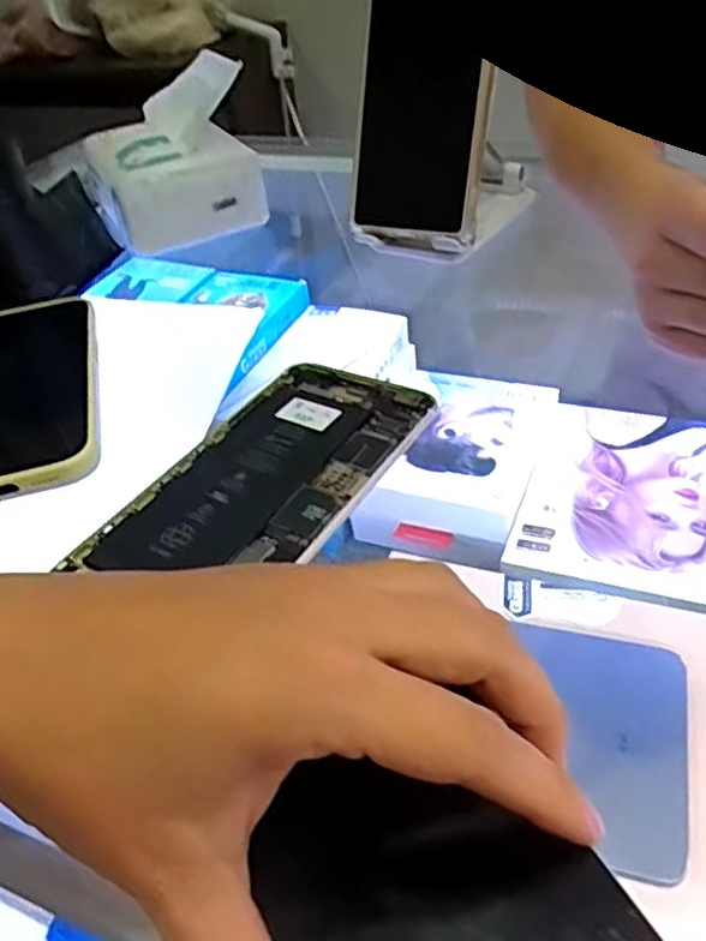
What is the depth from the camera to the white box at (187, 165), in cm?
50.8
